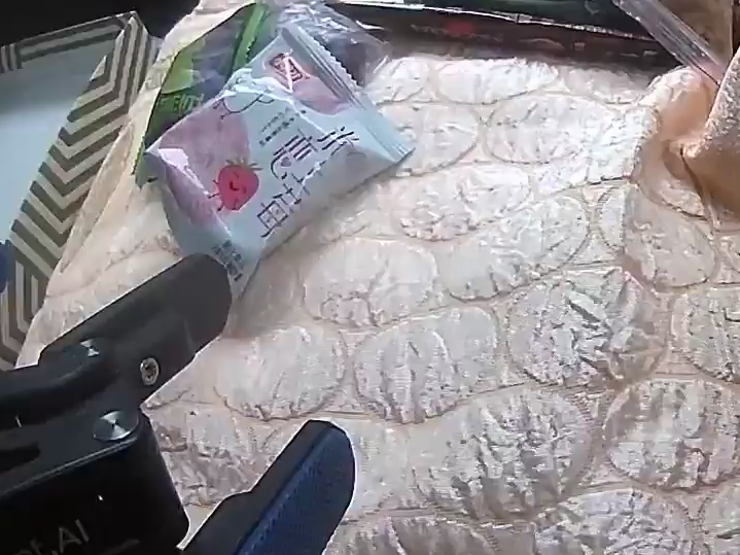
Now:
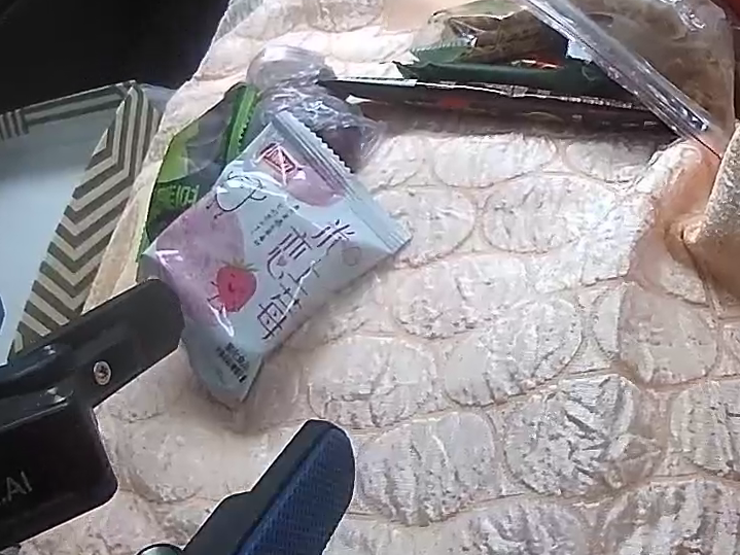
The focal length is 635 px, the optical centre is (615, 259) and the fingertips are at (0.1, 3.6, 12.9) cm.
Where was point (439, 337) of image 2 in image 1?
[441, 239]
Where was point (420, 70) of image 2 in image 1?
out of view
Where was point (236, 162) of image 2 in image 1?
[243, 70]
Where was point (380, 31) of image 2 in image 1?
out of view
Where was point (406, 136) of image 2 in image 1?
[410, 58]
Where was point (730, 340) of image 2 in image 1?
[728, 251]
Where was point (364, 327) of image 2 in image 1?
[365, 231]
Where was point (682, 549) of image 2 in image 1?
[683, 447]
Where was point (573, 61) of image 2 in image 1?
out of view
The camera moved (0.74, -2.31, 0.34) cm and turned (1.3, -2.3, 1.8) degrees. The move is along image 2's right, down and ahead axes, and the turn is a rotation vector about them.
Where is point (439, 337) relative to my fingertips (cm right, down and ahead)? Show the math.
Same point in image 1: (441, 239)
Lens distortion: small
With the camera's turn undone = (441, 239) rotated by (-1.3, 2.3, -1.8) degrees = (468, 259)
Disparity in y = 259 - 337 = -78 px
Pixels from centre = 259 - 259 = 0 px
Depth = (focal length × move down - pixels from centre × move ahead) / disparity = (635 × (-2.31) - 0 × 0.34) / (-78) = (-1466.85 - 0) / (-78) = -1466.85 / (-78) = 18.8 cm
Right of the camera ≈ -5.4 cm
Down from the camera ≈ 2.4 cm
From the fingertips = (right, down, depth) - fingertips = (-5.4, 2.4, 18.8) - (0.1, 3.6, 12.9) = (-5.5, -1.2, 5.9) cm
Between the fingers? no
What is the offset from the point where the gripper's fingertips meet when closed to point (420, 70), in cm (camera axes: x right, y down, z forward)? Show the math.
Same point in image 1: out of view, so can't triangulate
Depth ≈ 24.7 cm
Right of the camera ≈ -8.1 cm
Down from the camera ≈ -7.9 cm
From the fingertips = (right, down, depth) - fingertips = (-8.1, -7.9, 24.7) - (0.1, 3.6, 12.9) = (-8.2, -11.5, 11.8) cm
Between the fingers? no
